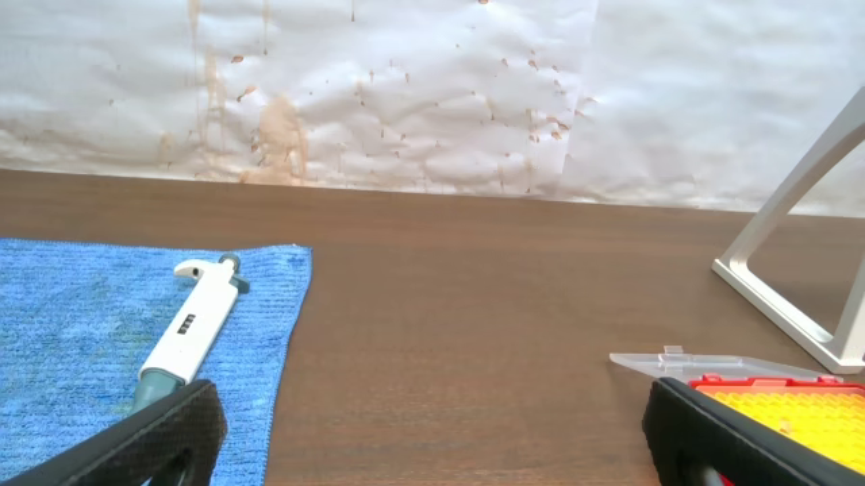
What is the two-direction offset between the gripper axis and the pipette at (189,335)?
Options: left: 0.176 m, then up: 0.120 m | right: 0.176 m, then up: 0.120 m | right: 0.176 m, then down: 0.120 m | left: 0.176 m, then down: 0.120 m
left: 0.176 m, then down: 0.120 m
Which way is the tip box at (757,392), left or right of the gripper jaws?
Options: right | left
right
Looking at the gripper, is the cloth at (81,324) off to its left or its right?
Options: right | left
left
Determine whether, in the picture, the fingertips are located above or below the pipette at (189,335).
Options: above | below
below
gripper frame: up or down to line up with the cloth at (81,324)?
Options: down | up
down
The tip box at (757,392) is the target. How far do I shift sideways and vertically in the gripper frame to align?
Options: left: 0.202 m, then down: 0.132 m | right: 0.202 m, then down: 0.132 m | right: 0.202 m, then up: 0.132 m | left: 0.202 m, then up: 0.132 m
right: 0.202 m, then down: 0.132 m
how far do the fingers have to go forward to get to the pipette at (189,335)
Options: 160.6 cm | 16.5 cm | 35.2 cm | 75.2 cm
16.5 cm
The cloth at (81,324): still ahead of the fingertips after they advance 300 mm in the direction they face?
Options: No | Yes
No
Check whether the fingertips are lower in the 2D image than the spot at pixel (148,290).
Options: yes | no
yes
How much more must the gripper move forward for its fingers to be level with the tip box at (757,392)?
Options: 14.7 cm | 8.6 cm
14.7 cm
